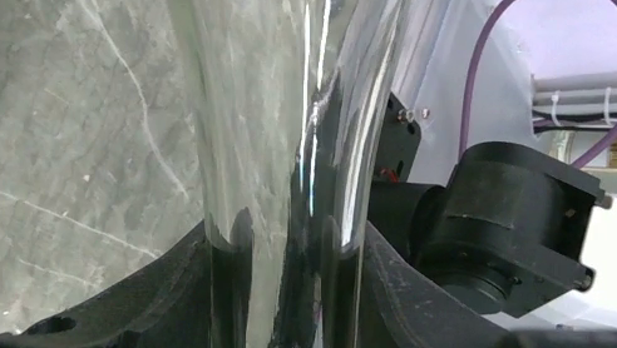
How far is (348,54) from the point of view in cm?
12.4

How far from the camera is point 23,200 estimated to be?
22.4 centimetres

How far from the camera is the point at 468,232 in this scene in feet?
0.878

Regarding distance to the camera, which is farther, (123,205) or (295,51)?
(123,205)

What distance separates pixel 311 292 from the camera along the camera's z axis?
0.125m

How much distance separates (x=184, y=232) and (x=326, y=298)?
17.0 cm

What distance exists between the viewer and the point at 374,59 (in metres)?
0.129

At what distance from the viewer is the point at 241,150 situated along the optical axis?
118 millimetres

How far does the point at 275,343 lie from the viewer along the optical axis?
0.123 metres

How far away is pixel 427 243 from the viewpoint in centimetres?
28.5

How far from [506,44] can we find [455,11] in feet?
0.356

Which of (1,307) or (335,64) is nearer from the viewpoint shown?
(335,64)

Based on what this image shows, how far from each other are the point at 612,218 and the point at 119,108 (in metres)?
0.250

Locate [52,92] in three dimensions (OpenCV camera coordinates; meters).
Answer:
(-0.109, -0.035, 0.231)

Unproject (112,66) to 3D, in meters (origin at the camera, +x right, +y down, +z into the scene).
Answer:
(-0.091, -0.050, 0.250)

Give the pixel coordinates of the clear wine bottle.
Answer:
(272, 48)

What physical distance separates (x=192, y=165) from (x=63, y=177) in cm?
6.7

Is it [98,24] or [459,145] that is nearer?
[98,24]
